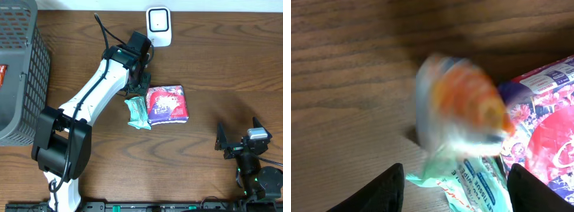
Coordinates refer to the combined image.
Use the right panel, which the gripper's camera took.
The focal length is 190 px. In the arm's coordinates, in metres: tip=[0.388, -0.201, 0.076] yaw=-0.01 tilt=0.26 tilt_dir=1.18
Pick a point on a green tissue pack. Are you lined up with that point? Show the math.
Green tissue pack: pixel (471, 185)
Going straight down, the gripper lands at: (446, 133)
Offset right in the picture ≈ 0.017 m
Offset up in the picture ≈ -0.035 m
Picture right, in the arm's axes = (cos(yaw), sin(yaw)) = (cos(-0.01), sin(-0.01)) = (1.000, -0.010)
Picture up, in the arm's axes = (-sin(yaw), cos(yaw)) = (0.010, 1.000)
Move = offset right × picture right + offset up × picture up = 0.017 × (1.000, -0.010) + (-0.035) × (0.010, 1.000) = (0.017, -0.035) m
New position = tip + move = (0.388, -0.201) + (0.017, -0.035) = (0.405, -0.236) m
Length of the move = √(0.017² + (-0.035)²) = 0.039 m
Lined up (within 0.02 m)? 0.039 ≥ 0.02, so no
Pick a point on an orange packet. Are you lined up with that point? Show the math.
Orange packet: pixel (462, 103)
Going straight down, the gripper lands at: (446, 133)
Offset right in the picture ≈ 0.012 m
Offset up in the picture ≈ 0.024 m
Picture right, in the arm's axes = (cos(yaw), sin(yaw)) = (cos(-0.01), sin(-0.01)) = (1.000, -0.010)
Picture up, in the arm's axes = (-sin(yaw), cos(yaw)) = (0.010, 1.000)
Move = offset right × picture right + offset up × picture up = 0.012 × (1.000, -0.010) + 0.024 × (0.010, 1.000) = (0.012, 0.024) m
New position = tip + move = (0.388, -0.201) + (0.012, 0.024) = (0.400, -0.177) m
Length of the move = √(0.012² + 0.024²) = 0.027 m
Lined up (within 0.02 m)? 0.027 ≥ 0.02, so no
